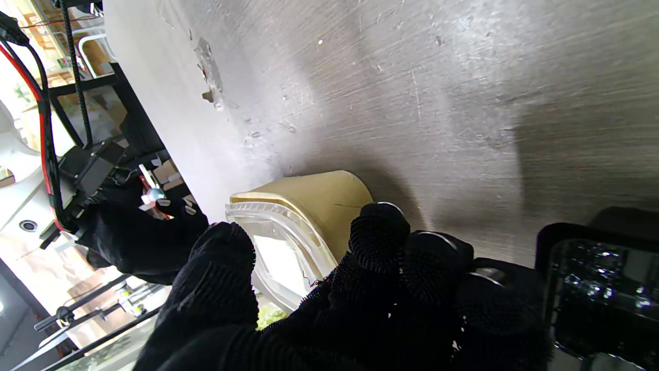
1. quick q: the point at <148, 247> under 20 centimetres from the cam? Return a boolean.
false
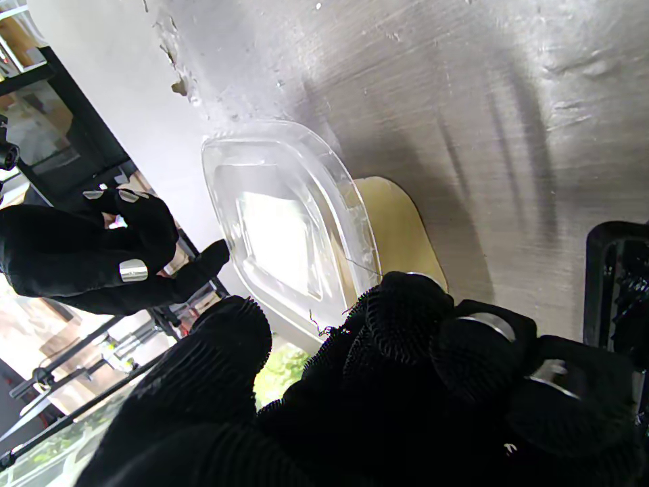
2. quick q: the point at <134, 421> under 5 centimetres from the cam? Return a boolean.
false
